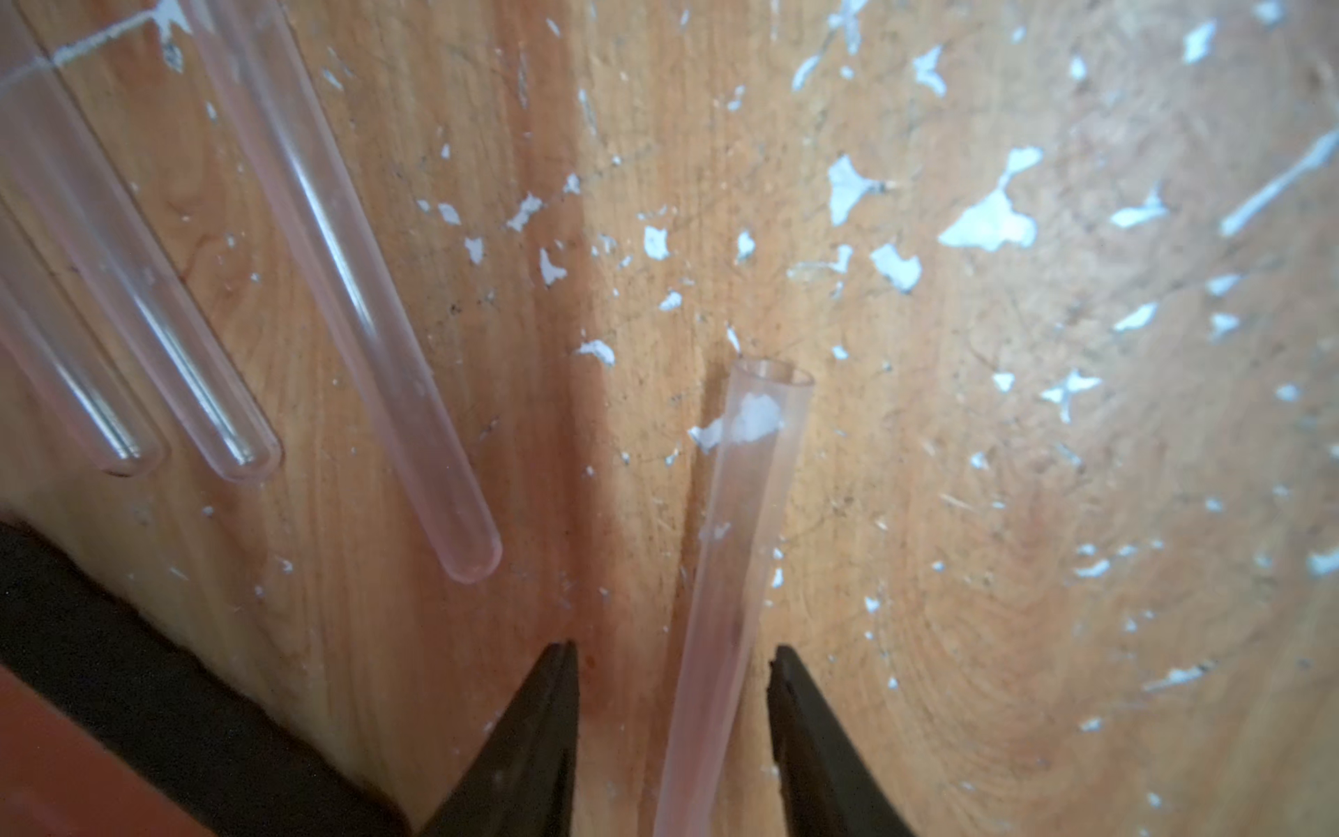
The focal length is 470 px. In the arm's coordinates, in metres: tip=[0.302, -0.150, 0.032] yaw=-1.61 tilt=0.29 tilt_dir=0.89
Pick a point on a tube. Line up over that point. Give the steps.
Tube: pixel (730, 521)
Where the gripper would land: (695, 607)
Offset right in the picture ~ 0.008 m
Offset up in the picture ~ 0.022 m
Picture right, in the arm's axes = (cos(yaw), sin(yaw)) = (cos(-1.61), sin(-1.61)) = (-0.039, -0.999)
Picture up, in the arm's axes = (-sin(yaw), cos(yaw)) = (0.999, -0.039)
Move = offset right * picture right + offset up * picture up = 0.008 * (-0.039, -0.999) + 0.022 * (0.999, -0.039) = (0.022, -0.009) m
New position = tip + move = (0.302, -0.150) + (0.022, -0.009) = (0.324, -0.159) m
Distance to move = sqrt(0.022**2 + (-0.009)**2) = 0.024 m
Lined up before the move (within 0.02 m)? 0.024 >= 0.02, so no
